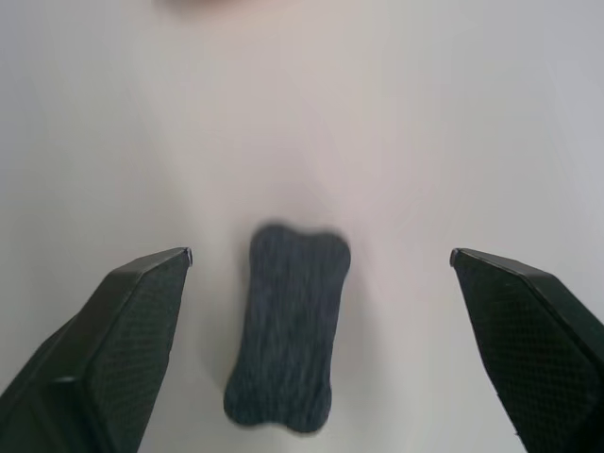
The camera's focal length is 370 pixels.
Input: So how long's the small black block at <286, 325>? No need to be exact. Use a full sentence.
Output: The physical length of the small black block at <286, 325> comes to roughly 0.07 meters.
Input: Find the distance between the small black block at <286, 325> and the camera. No need to be exact. Use a full sentence.
Output: The distance between the camera and the small black block at <286, 325> comes out to 0.12 meters.
Input: How wide do my fingers need to spread to hold the small black block at <286, 325>? No need to be exact. Use a full sentence.
Output: Edge to edge, the small black block at <286, 325> spans 0.03 meters.
